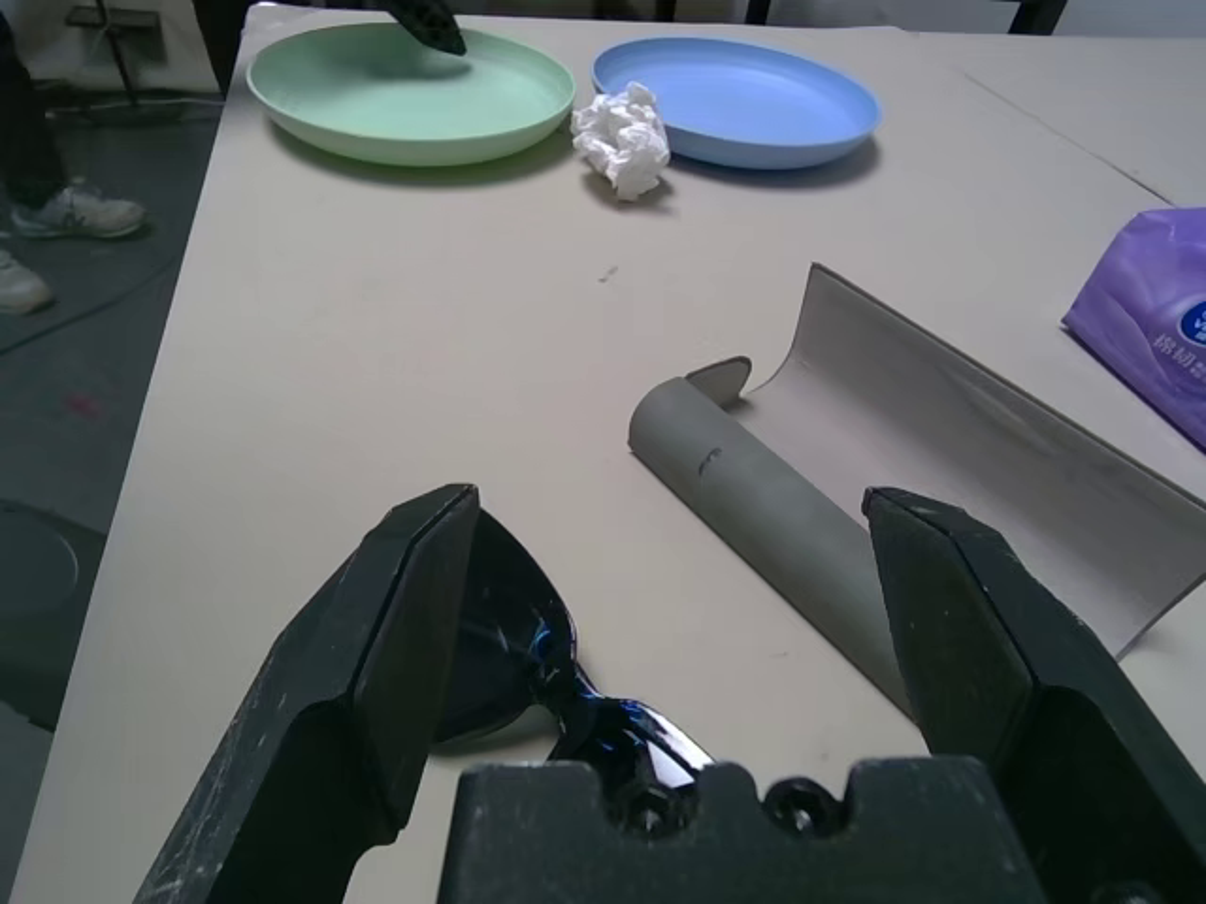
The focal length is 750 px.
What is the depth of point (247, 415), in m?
0.253
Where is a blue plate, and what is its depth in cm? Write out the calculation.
Position in the image: (743, 104)
Endpoints: (595, 81), (872, 127)
Size in the image = sqrt((872 - 595)**2 + (127 - 81)**2) = 281 px
True size ~ 18.1 cm
Distance from the camera = focal length * true size / size in the image = 750 * 18.1 / 281 = 48.3 cm
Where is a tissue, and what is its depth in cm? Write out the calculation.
Position in the image: (617, 130)
Endpoints: (596, 97), (659, 183)
Size in the image = sqrt((659 - 596)**2 + (183 - 97)**2) = 107 px
True size ~ 5.9 cm
Distance from the camera = focal length * true size / size in the image = 750 * 5.9 / 107 = 41.4 cm
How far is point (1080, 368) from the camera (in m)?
0.333
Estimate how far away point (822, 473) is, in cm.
26.3
